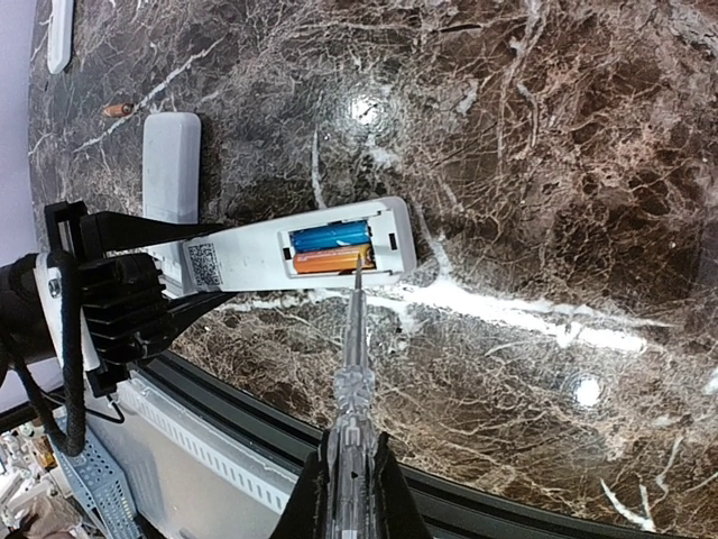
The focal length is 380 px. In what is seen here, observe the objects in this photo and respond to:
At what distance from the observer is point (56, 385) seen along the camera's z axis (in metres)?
0.62

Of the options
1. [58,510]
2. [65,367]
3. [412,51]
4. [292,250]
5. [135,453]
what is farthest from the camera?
[58,510]

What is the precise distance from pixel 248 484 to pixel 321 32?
0.35 m

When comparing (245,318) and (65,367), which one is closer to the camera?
(65,367)

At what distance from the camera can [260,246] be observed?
0.626 ft

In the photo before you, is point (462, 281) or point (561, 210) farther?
point (462, 281)

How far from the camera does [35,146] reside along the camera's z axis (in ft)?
1.45

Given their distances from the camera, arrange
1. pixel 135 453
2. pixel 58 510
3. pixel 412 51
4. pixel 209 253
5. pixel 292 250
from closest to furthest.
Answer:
pixel 412 51 → pixel 292 250 → pixel 209 253 → pixel 135 453 → pixel 58 510

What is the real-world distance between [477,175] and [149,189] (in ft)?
0.70

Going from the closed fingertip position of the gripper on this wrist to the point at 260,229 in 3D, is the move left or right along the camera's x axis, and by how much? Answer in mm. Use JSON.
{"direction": "left", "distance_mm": 44}

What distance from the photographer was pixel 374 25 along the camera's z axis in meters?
0.15

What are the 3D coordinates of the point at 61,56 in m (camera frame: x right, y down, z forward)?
(-0.330, -0.245, 0.308)

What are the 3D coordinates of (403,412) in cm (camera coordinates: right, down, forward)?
(3.0, 7.7, 19.6)

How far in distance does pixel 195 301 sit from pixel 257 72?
13.4 cm

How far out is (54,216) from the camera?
0.481 ft

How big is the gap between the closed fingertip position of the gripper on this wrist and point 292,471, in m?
0.20

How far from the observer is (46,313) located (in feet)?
0.41

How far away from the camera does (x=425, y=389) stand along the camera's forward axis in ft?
0.61

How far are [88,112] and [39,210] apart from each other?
285 millimetres

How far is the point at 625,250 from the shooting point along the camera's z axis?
0.403 ft

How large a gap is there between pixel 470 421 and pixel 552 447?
45mm

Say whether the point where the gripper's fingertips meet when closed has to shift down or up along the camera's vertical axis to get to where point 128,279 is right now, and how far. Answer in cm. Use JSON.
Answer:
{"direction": "up", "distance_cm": 4.9}

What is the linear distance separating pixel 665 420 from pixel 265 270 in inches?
8.26

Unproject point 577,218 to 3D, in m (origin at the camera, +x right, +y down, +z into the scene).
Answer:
(0.089, -0.020, 0.131)

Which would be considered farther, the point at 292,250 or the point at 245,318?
the point at 245,318

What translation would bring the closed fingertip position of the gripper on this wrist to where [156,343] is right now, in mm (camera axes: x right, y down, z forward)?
(-63, -28, 20)

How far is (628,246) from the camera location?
122mm
